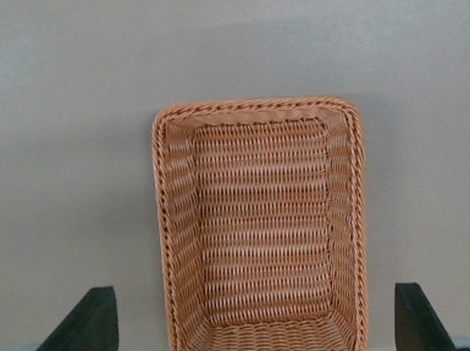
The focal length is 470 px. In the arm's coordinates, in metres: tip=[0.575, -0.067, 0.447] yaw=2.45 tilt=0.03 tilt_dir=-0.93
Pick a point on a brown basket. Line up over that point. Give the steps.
Brown basket: pixel (258, 177)
Where the gripper would land: (285, 130)
Error right in the picture ≈ -0.037 m
Error up in the picture ≈ -0.060 m
Picture right, in the arm's axes = (cos(yaw), sin(yaw)) = (cos(2.45), sin(2.45)) = (-0.770, 0.638)
Picture up, in the arm's axes = (-sin(yaw), cos(yaw)) = (-0.638, -0.770)
Move = error right · picture right + error up · picture up = -0.037 · (-0.770, 0.638) + (-0.060) · (-0.638, -0.770) = (0.067, 0.023) m
Goal = tip + move = (0.575, -0.067) + (0.067, 0.023) = (0.642, -0.044) m
Distance to move = √(0.067² + 0.023²) = 0.071 m
Lined up before moving (within 0.02 m)? 0.071 ≥ 0.02, so no
